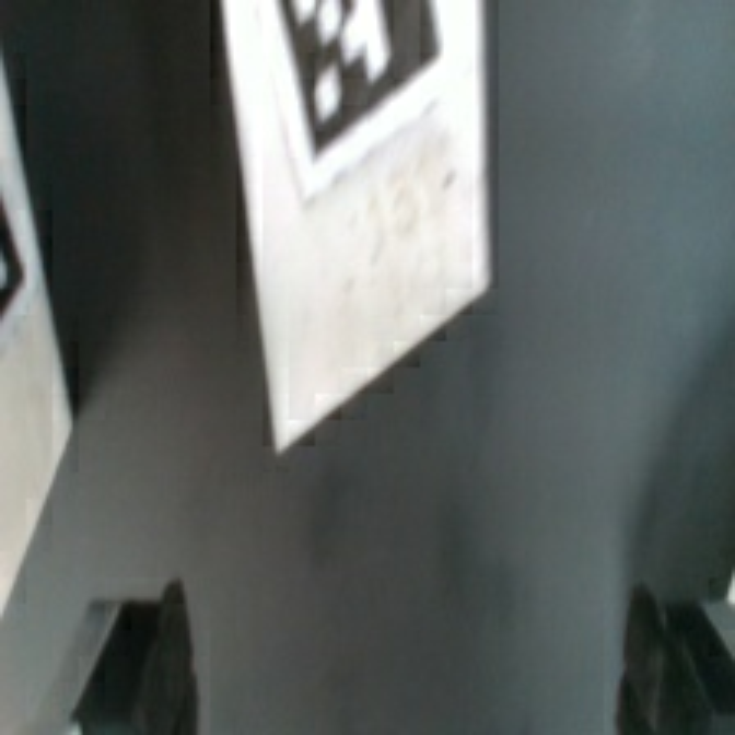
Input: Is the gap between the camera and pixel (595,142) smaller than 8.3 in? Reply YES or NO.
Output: YES
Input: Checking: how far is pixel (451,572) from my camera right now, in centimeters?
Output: 12.4 cm
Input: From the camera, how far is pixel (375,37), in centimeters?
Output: 6.7 cm
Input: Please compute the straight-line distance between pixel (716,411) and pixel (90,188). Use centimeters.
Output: 14.1 cm
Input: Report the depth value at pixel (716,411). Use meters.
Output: 0.122 m
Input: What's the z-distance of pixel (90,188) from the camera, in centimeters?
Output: 10.4 cm
